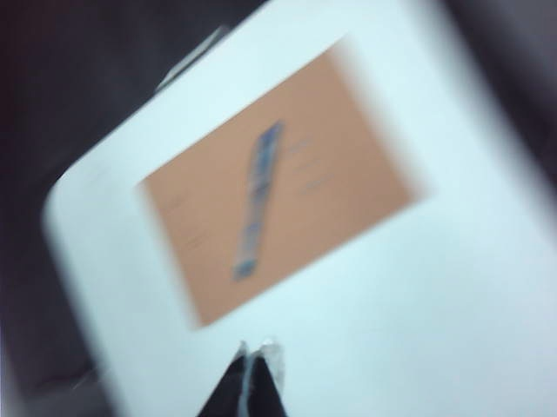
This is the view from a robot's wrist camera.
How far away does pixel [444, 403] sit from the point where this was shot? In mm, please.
351
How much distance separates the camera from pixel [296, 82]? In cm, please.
42.5
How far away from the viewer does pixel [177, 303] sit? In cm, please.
42.7
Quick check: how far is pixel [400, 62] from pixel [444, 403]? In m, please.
0.323
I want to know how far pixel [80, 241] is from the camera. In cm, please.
47.0
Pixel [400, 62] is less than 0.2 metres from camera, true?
nope
